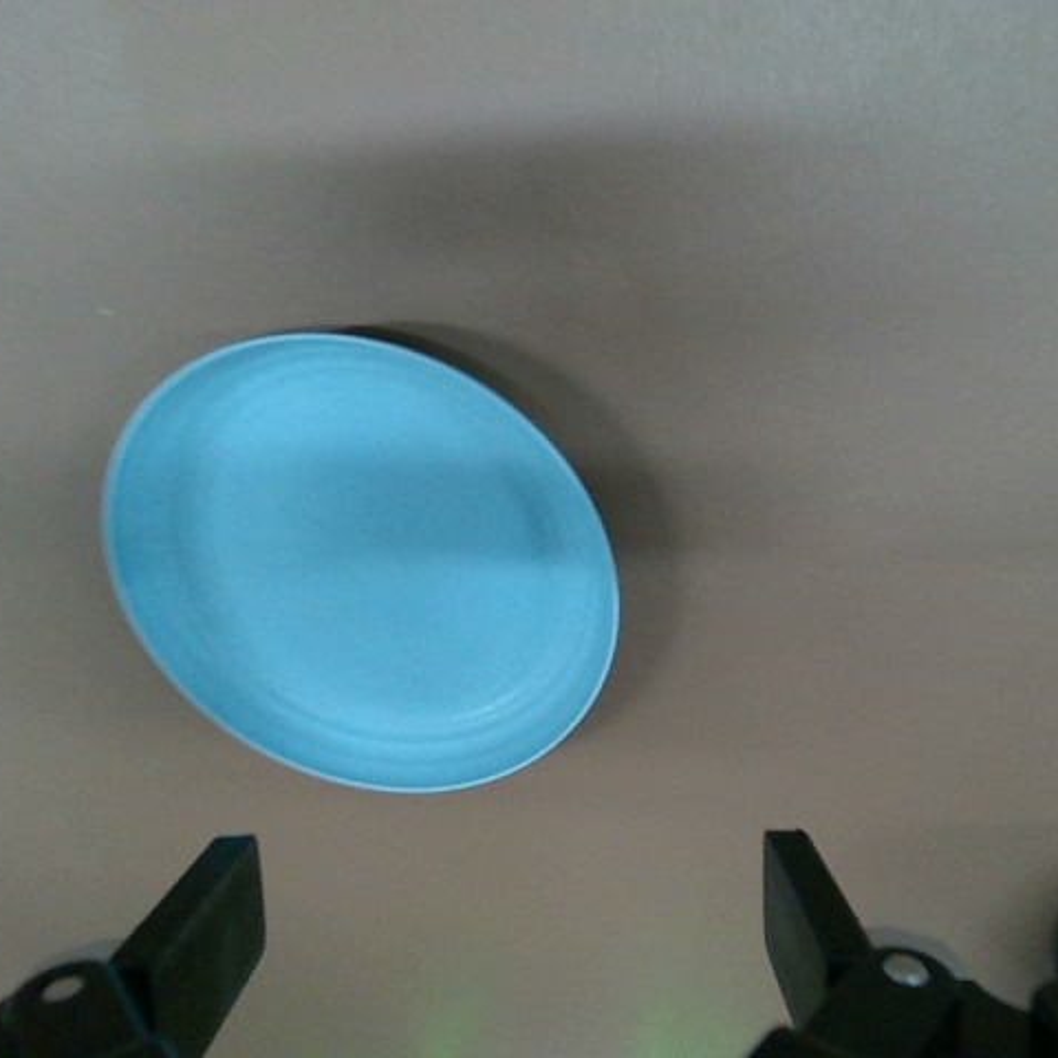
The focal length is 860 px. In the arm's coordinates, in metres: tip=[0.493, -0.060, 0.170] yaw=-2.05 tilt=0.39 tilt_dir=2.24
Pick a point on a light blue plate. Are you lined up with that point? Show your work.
Light blue plate: pixel (362, 563)
Going straight down, the gripper lands at: (614, 482)
Error right in the image ≈ -0.101 m
Error up in the image ≈ -0.040 m
Image right, in the arm's axes = (cos(yaw), sin(yaw)) = (cos(-2.05), sin(-2.05)) = (-0.461, -0.887)
Image up, in the arm's axes = (-sin(yaw), cos(yaw)) = (0.887, -0.461)
Move = error right × image right + error up × image up = -0.101 × (-0.461, -0.887) + (-0.040) × (0.887, -0.461) = (0.011, 0.108) m
Target = tip + move = (0.493, -0.060) + (0.011, 0.108) = (0.504, 0.048) m
Distance to move = √(0.011² + 0.108²) = 0.109 m
Lined up (within 0.02 m)? 0.109 ≥ 0.02, so no
